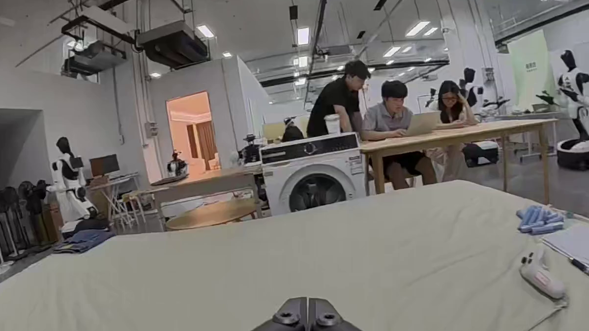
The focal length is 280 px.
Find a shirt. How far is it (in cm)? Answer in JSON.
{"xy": [337, 93], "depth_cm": 231.8}
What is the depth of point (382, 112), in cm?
237.6
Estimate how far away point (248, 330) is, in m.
0.432
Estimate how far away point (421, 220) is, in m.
0.807
